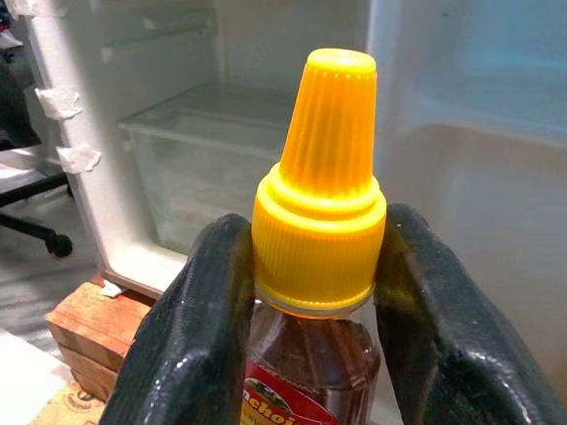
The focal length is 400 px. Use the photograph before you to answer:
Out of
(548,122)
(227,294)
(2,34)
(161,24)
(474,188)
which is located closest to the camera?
(227,294)

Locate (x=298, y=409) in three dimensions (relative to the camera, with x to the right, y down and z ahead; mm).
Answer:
(3, 46, 94)

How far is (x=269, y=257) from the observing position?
0.08 m

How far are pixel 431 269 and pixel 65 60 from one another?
0.56 metres

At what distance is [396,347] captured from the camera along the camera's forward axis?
8.0 centimetres

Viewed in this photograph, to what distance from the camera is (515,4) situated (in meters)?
0.19

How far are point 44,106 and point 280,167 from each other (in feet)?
1.81

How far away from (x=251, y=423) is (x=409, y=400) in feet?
0.16

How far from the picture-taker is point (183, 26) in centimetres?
65.4

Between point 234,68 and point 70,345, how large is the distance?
564 mm

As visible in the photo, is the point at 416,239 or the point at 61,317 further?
the point at 61,317

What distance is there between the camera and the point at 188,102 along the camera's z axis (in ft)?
2.31

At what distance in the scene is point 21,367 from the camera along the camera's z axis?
0.81 metres

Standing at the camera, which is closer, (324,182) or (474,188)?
(324,182)

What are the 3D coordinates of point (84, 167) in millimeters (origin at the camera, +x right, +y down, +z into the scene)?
(-282, -64, 566)

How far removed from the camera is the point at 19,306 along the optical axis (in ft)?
3.08

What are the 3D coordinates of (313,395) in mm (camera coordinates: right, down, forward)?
(7, 42, 92)

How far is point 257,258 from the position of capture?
0.273 ft

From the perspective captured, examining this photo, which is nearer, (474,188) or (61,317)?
(474,188)

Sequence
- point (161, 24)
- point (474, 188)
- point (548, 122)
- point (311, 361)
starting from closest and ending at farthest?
1. point (311, 361)
2. point (548, 122)
3. point (474, 188)
4. point (161, 24)

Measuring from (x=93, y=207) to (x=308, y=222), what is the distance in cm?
60.2

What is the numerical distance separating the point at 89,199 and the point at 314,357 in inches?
22.94

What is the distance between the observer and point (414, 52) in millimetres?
175
